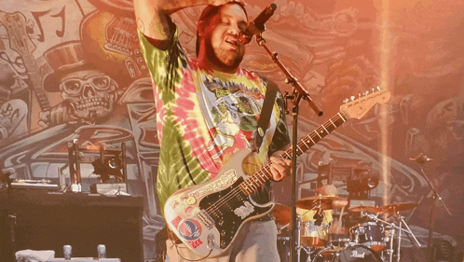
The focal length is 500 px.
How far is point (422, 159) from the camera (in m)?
4.621
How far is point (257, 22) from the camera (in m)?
2.453
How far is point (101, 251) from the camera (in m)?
3.908
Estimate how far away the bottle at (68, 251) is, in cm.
387.1
